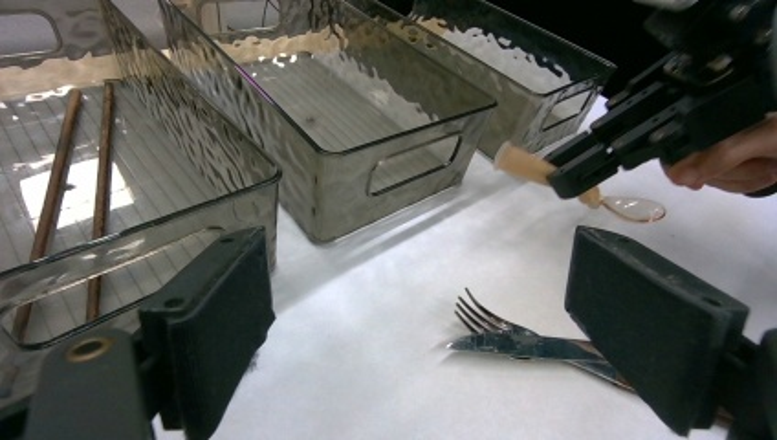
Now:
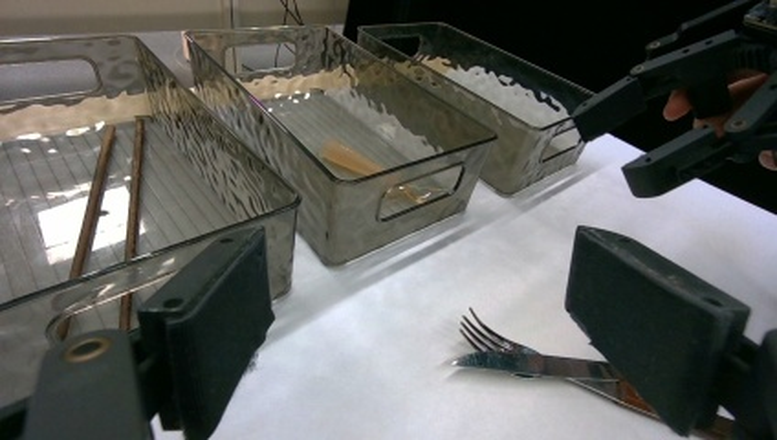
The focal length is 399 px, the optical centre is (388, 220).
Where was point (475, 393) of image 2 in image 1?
[470, 377]
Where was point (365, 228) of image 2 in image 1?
[355, 203]
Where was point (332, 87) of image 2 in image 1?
[320, 49]
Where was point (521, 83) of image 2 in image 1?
[521, 46]
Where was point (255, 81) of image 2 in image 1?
[236, 42]
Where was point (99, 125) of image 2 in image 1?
[63, 90]
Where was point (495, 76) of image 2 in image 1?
[494, 38]
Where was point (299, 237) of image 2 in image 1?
[283, 212]
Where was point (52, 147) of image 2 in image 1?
[12, 114]
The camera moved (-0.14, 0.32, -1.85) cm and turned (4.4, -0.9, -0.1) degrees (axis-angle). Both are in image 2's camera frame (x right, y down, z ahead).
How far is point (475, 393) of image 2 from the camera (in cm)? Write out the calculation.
Match in image 1: (470, 377)
Lens distortion: small
Without the rotation = (470, 377) rotated by (-4.4, 0.9, 0.1) degrees = (479, 414)
Parallax in y = 414 - 393 = 21 px
Pixels from centre = 414 - 220 = 194 px
Depth = (focal length × move down - pixels from centre × move ahead) / parallax = (399 × 0.32 - 194 × (-1.85)) / 21 = (127.68 - (-358.9)) / 21 = 486.58 / 21 = 23.2 cm
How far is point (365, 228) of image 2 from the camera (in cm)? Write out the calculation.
Match in image 1: (355, 203)
Lens distortion: small
Without the rotation = (355, 203) rotated by (-4.4, 0.9, 0.1) degrees = (361, 234)
Parallax in y = 234 - 228 = 6 px, too small to triangulate
Depth by eye ≈ 27.3 cm
